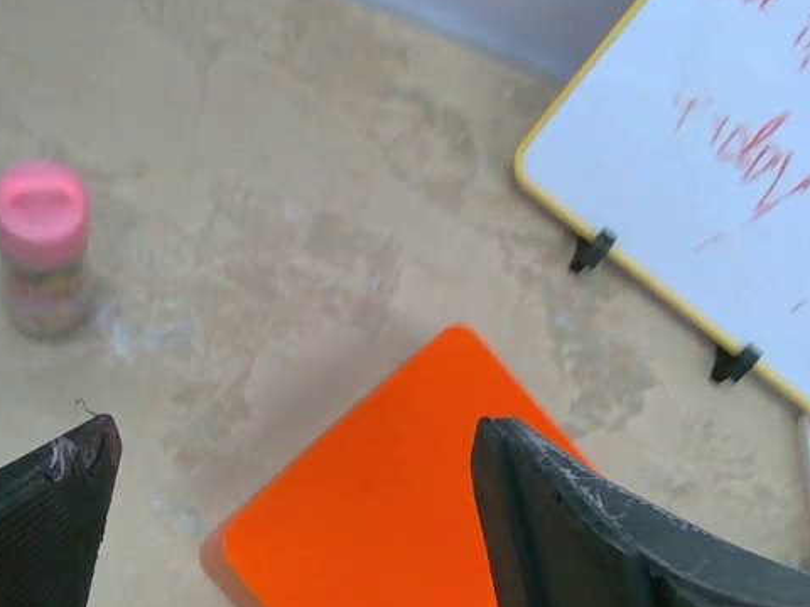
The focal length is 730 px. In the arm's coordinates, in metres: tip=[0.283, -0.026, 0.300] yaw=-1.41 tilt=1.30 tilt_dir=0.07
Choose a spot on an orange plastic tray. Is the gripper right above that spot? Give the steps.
Orange plastic tray: pixel (346, 560)
Where the gripper would land: (165, 577)
Gap right in the picture ≈ 0.081 m
Gap up in the picture ≈ 0.005 m
Picture right, in the arm's axes = (cos(yaw), sin(yaw)) = (cos(-1.41), sin(-1.41)) = (0.160, -0.987)
Picture up, in the arm's axes = (-sin(yaw), cos(yaw)) = (0.987, 0.160)
Move = gap right × picture right + gap up × picture up = 0.081 × (0.160, -0.987) + 0.005 × (0.987, 0.160) = (0.018, -0.079) m
Target = tip + move = (0.283, -0.026) + (0.018, -0.079) = (0.301, -0.105) m
Length of the move = √(0.018² + (-0.079)²) = 0.081 m
Lined up (within 0.02 m)? 0.081 ≥ 0.02, so no
